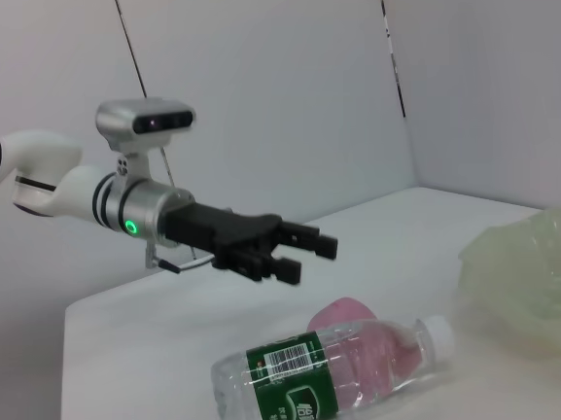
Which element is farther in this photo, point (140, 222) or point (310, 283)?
point (310, 283)

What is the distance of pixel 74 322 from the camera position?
0.774 metres

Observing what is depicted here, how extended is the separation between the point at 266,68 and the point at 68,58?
28.9 cm

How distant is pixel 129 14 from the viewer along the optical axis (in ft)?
2.764

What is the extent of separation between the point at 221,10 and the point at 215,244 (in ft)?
1.660

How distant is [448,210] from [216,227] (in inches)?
18.21

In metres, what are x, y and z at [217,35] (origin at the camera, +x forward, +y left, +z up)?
(0.883, 0.095, 0.262)

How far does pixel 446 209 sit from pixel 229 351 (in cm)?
43.1

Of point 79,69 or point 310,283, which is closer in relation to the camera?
point 310,283

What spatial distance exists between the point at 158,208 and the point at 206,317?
0.206 metres

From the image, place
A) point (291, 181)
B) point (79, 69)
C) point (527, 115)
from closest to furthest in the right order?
point (527, 115), point (79, 69), point (291, 181)

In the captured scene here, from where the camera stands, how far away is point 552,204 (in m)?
0.737

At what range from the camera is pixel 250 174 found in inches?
37.16

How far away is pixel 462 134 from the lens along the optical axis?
0.864 metres

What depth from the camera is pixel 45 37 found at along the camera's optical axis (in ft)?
2.658

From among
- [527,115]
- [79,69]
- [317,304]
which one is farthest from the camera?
[79,69]

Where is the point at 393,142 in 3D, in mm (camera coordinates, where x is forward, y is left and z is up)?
(1003, -192, 115)

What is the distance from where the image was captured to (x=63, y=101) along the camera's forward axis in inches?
32.80

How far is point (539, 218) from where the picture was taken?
549 millimetres

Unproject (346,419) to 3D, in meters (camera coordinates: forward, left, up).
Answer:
(0.420, -0.047, -0.148)

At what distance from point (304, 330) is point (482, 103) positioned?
420 mm

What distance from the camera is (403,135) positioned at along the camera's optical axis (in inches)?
39.60

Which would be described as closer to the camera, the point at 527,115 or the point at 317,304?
the point at 317,304
